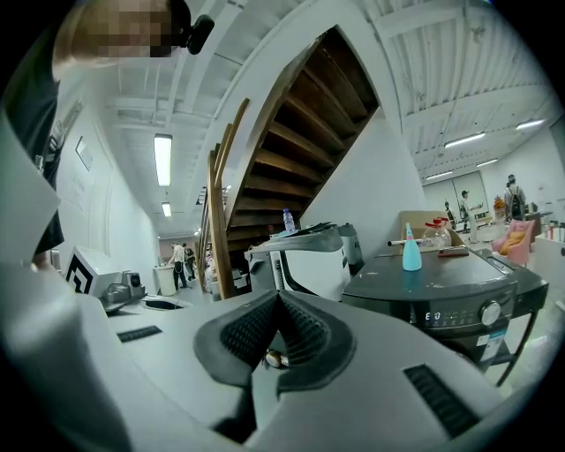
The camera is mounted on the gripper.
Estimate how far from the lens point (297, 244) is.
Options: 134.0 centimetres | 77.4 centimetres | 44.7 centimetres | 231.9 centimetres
77.4 centimetres
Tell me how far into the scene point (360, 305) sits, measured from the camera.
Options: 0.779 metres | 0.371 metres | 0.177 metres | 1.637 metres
0.371 metres
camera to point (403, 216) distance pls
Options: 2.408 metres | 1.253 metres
1.253 metres
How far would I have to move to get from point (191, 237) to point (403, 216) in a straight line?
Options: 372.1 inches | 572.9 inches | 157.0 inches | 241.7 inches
241.7 inches
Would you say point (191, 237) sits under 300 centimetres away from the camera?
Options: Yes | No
No
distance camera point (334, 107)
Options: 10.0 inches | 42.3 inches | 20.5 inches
42.3 inches
